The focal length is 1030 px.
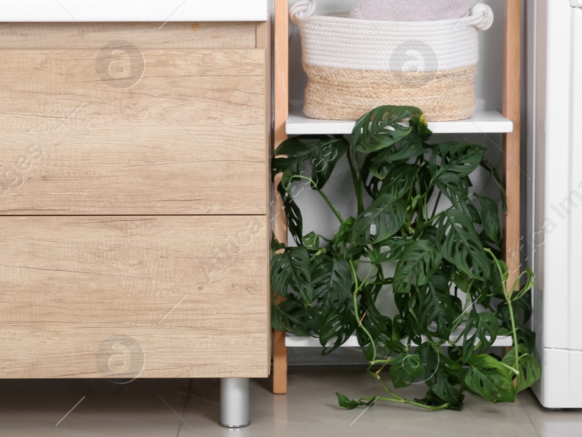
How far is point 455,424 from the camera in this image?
74.0 inches

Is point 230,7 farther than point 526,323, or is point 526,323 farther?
point 526,323

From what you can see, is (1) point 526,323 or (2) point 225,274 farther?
(1) point 526,323

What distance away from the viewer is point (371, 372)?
2.02m

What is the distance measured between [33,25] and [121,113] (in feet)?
0.68

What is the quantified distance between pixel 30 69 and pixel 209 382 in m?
0.81

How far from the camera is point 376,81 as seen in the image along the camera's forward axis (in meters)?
1.89

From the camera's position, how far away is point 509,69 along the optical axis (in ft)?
6.64

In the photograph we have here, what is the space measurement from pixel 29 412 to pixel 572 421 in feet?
3.34

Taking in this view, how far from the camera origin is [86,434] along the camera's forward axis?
1.84m

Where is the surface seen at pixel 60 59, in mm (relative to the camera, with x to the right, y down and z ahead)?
(-374, -258, 1662)

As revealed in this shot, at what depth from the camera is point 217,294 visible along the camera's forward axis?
5.65 feet

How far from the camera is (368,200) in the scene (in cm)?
222

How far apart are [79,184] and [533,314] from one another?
0.93 metres

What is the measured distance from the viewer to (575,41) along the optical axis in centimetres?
185

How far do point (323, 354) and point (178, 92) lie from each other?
0.59 m

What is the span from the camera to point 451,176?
1.91m

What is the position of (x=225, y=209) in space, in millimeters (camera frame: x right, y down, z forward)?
(-108, -15, 1703)

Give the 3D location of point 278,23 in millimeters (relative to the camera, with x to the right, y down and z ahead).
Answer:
(-25, -375, 1978)

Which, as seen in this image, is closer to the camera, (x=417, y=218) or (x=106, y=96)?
(x=106, y=96)

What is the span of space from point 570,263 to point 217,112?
2.35ft
